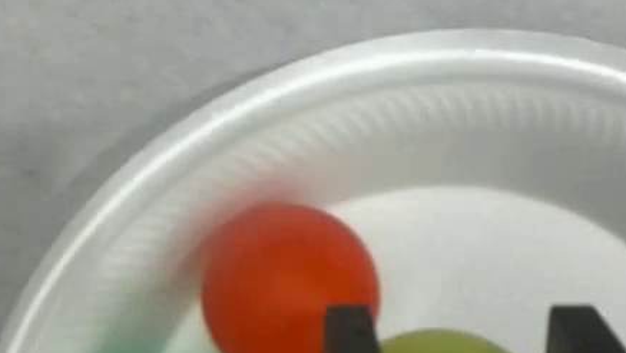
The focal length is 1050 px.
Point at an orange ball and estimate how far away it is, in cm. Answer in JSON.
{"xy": [287, 259], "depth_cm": 22.0}
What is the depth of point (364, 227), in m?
0.247
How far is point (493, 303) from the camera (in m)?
0.254
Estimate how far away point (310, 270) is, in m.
0.220
